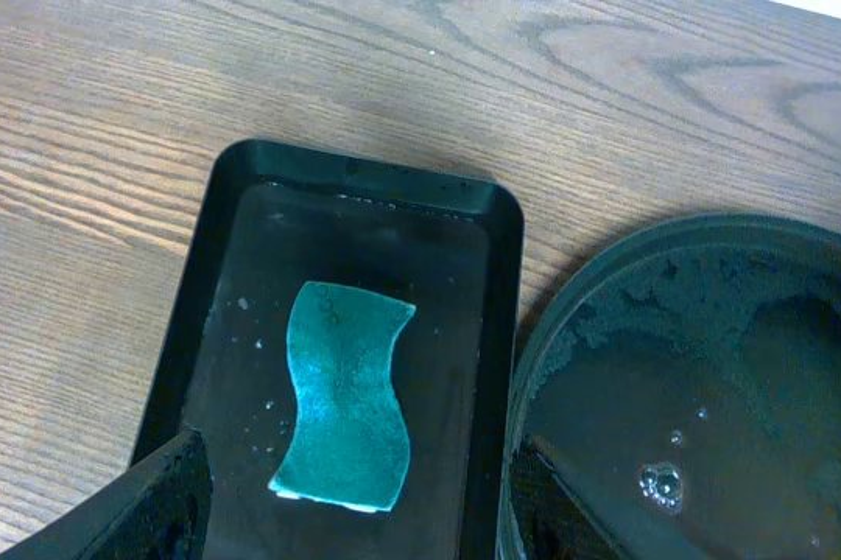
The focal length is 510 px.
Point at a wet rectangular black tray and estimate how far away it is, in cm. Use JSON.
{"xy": [405, 232], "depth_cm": 33.3}
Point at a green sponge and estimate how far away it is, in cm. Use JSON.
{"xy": [346, 464], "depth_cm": 25.9}
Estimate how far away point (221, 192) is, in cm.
31.4
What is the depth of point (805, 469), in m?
0.305
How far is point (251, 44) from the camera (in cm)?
37.2
